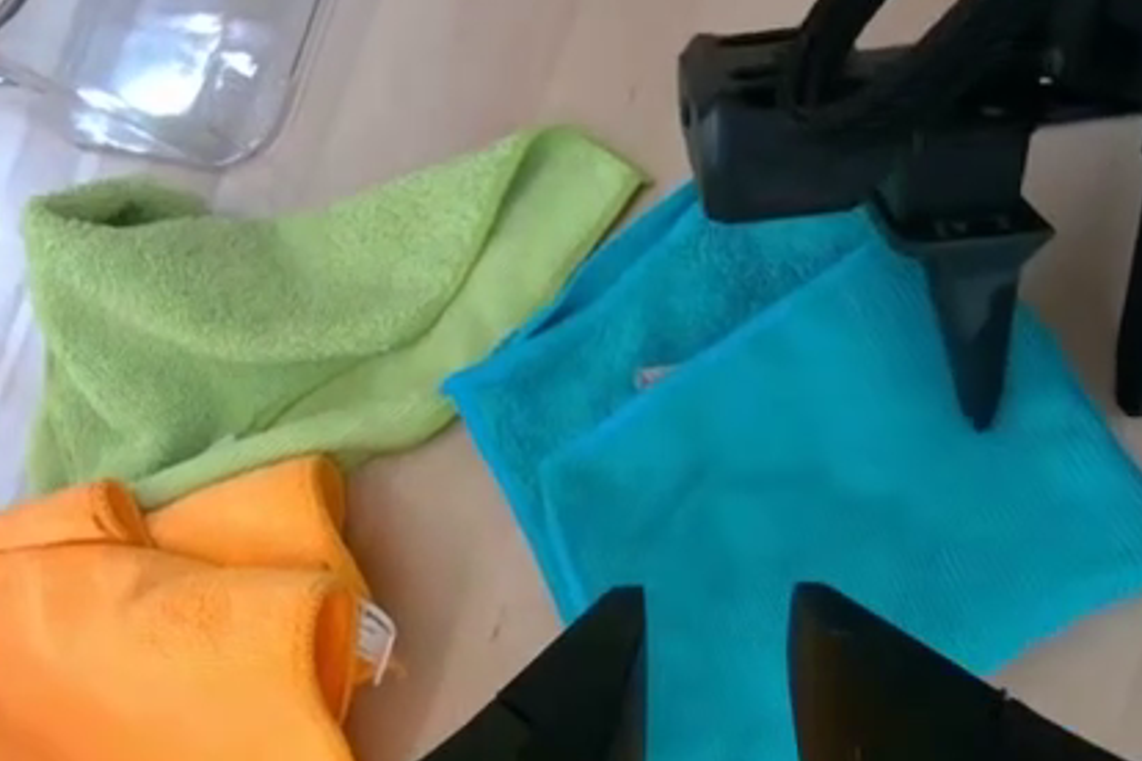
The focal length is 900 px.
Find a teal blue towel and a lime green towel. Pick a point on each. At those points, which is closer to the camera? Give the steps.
Teal blue towel: pixel (726, 442), depth ≈ 26.0 cm
Lime green towel: pixel (263, 337), depth ≈ 31.7 cm
Compare the depths: 26.0 < 31.7
Answer: teal blue towel
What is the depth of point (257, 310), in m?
0.32
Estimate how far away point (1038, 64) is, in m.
0.17
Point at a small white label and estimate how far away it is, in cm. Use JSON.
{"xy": [379, 632], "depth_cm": 28.6}
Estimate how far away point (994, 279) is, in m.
0.20
